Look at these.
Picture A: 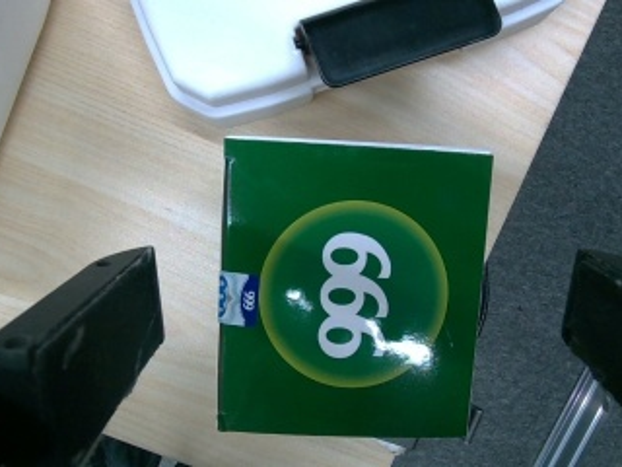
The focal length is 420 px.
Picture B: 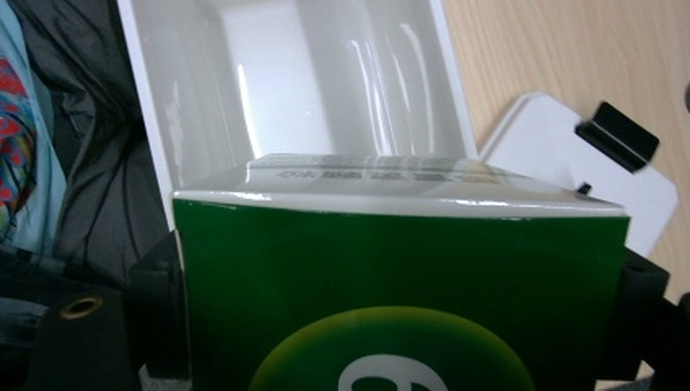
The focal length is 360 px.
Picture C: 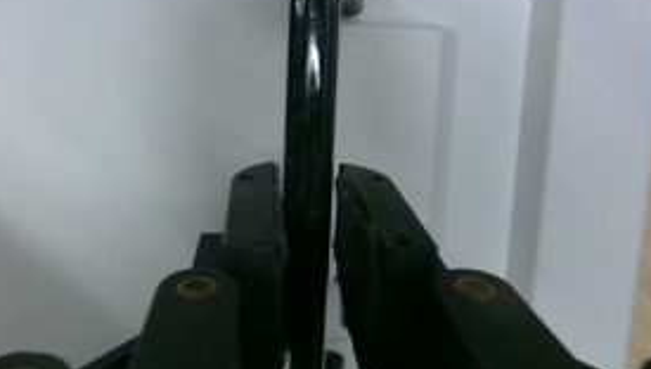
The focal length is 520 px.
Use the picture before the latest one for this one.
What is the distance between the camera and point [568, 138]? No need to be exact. I'd estimate 33 centimeters.
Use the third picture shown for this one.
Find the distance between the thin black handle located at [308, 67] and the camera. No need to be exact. 8 centimeters, roughly.
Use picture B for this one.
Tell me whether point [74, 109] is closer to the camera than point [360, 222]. No.
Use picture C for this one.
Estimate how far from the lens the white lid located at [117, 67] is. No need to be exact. Roughly 11 centimeters.
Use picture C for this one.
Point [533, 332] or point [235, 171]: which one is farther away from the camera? Point [235, 171] sits farther back.
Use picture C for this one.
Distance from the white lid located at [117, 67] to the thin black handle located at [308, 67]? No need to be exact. They're about 6 centimeters apart.
